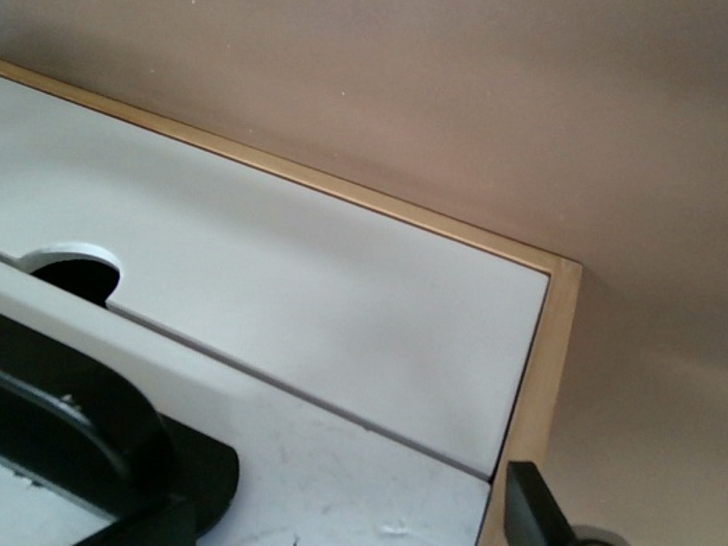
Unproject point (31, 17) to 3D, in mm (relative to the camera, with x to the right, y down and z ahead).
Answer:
(-165, -127, 272)

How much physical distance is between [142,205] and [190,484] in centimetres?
13.1

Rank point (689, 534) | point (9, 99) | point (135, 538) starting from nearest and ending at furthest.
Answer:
point (135, 538)
point (9, 99)
point (689, 534)

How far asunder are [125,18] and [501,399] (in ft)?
0.761

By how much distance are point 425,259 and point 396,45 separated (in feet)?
0.275

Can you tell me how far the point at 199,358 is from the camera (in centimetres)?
17.8

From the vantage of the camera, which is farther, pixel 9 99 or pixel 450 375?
pixel 9 99

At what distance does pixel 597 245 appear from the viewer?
0.718 feet

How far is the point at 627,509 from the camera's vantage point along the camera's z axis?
0.314 meters

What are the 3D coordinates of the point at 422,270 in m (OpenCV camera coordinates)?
(0.024, -0.001, 0.217)

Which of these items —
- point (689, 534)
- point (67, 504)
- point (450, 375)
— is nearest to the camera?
point (67, 504)

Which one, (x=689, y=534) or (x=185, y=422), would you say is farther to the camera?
(x=689, y=534)

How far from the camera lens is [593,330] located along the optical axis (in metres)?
0.246

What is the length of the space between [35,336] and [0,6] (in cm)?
22.1

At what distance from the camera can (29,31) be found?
278 millimetres

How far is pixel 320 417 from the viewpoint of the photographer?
16.7cm

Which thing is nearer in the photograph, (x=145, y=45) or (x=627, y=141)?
(x=627, y=141)

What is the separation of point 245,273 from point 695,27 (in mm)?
172

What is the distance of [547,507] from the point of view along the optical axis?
0.120m

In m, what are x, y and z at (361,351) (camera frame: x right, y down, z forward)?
(-0.001, 0.027, 0.186)

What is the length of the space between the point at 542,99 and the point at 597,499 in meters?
0.250

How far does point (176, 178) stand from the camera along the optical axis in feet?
0.807

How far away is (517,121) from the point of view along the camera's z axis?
20.2cm
